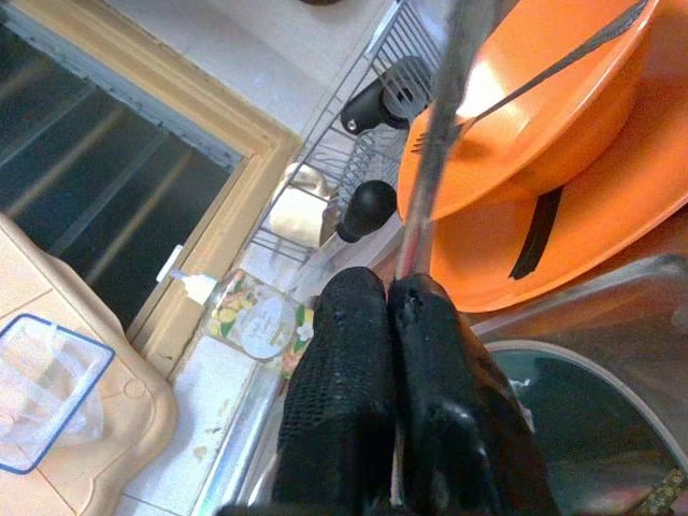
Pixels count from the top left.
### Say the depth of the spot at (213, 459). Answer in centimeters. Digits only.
47.8

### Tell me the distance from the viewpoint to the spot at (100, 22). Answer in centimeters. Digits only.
64.5

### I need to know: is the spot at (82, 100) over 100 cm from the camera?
No

